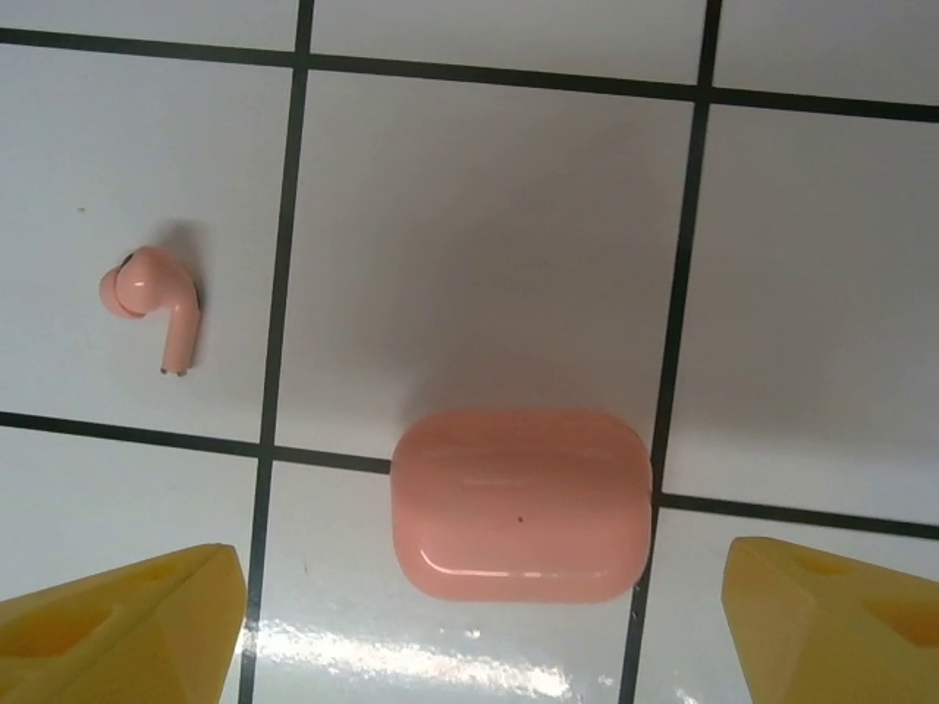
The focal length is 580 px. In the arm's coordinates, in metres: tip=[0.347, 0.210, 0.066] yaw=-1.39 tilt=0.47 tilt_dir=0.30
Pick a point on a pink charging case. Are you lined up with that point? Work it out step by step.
Pink charging case: pixel (521, 503)
Spot straight below the gripper: (490, 514)
Gap right in the picture ≈ 0.008 m
Gap up in the picture ≈ 0.003 m
Picture right, in the arm's axes = (cos(yaw), sin(yaw)) = (cos(-1.39), sin(-1.39)) = (0.180, -0.984)
Picture up, in the arm's axes = (-sin(yaw), cos(yaw)) = (0.984, 0.180)
Move = gap right × picture right + gap up × picture up = 0.008 × (0.180, -0.984) + 0.003 × (0.984, 0.180) = (0.004, -0.007) m
Goal = tip + move = (0.347, 0.210) + (0.004, -0.007) = (0.351, 0.203) m
Distance to move = √(0.004² + (-0.007)²) = 0.008 m
Lined up (within 0.02 m)? 0.008 < 0.02, so yes
